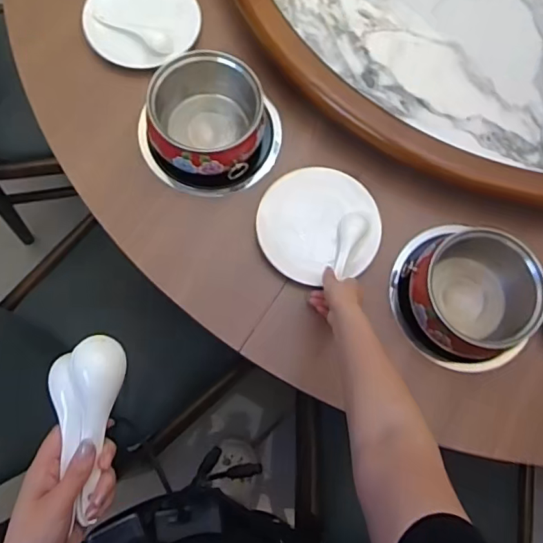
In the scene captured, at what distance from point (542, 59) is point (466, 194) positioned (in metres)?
0.25

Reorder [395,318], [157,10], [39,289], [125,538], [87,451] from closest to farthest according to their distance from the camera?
1. [87,451]
2. [125,538]
3. [395,318]
4. [157,10]
5. [39,289]

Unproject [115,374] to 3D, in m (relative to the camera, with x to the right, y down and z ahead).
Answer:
(-0.129, 0.085, 0.428)

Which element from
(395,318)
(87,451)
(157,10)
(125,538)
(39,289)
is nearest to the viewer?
(87,451)

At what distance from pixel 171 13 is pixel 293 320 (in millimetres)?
540

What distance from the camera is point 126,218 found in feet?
2.57

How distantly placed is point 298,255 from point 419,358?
0.23 m

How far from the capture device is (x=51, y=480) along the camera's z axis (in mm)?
400

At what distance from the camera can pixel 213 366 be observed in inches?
40.61

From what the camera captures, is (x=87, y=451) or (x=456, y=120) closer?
(x=87, y=451)

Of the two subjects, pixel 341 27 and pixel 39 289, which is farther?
pixel 39 289

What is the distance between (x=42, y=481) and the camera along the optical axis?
395mm

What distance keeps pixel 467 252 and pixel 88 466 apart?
1.963 ft

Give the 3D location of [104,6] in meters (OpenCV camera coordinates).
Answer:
(-0.271, -0.428, 0.837)

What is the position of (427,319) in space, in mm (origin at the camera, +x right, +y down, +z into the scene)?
(212, 65, 701)

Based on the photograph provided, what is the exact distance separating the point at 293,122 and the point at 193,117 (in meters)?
0.16

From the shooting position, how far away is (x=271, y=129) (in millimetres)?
836

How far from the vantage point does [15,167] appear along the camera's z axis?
1150 millimetres

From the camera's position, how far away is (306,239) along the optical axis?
2.515 feet

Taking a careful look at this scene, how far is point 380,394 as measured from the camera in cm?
49.1

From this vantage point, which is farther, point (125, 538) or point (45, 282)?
point (45, 282)

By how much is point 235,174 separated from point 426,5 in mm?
419

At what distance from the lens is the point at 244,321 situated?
74.1 cm
